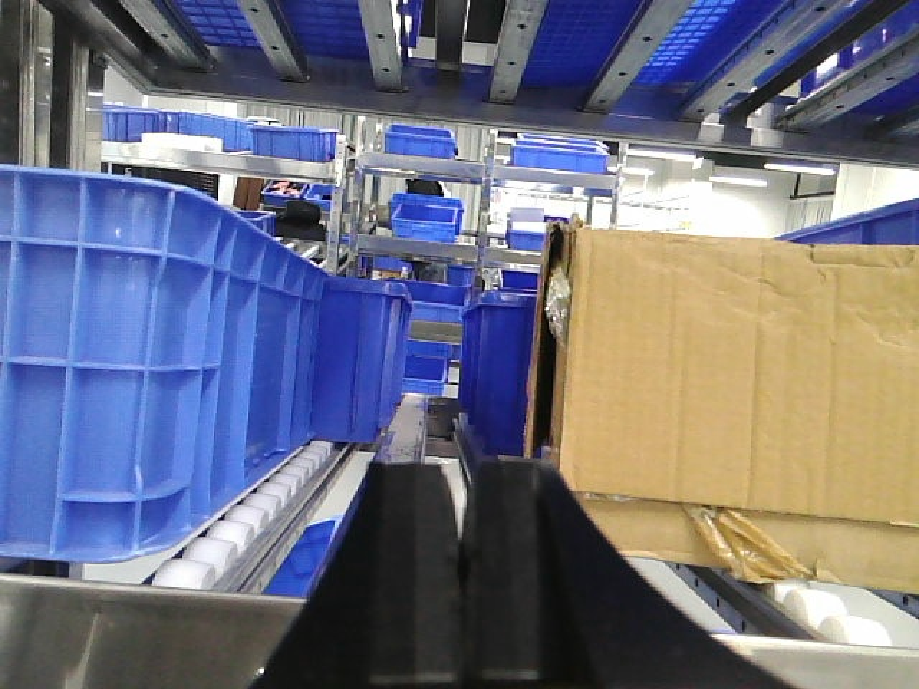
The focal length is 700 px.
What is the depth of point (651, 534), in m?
0.41
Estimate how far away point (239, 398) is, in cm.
42.0
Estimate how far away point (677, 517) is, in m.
0.41
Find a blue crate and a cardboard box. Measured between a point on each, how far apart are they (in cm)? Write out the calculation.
Blue crate: at (158, 404), depth ≈ 31.6 cm
Cardboard box: at (733, 373), depth ≈ 40.8 cm
Difference in the image plane ≈ 29.2 cm
Depth difference = 40.8 - 31.6 = 9.2 cm
Distance = √(difference in the image plane² + depth difference²) = √(29.2² + 9.2²) = 30.6 cm
